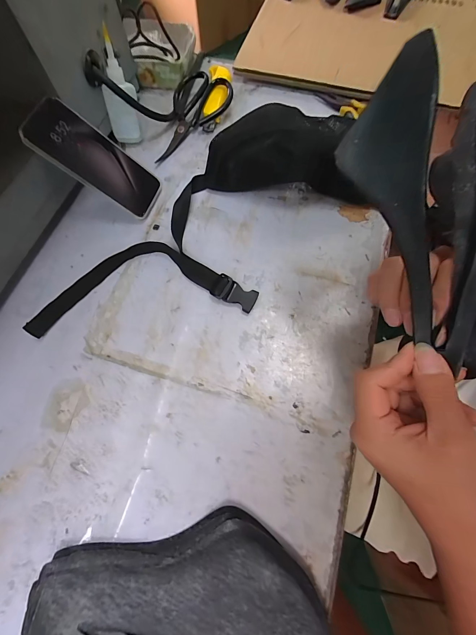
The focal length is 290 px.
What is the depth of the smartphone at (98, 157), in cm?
38.8
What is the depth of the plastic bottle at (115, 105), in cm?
42.4
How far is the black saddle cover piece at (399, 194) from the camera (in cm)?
20.3
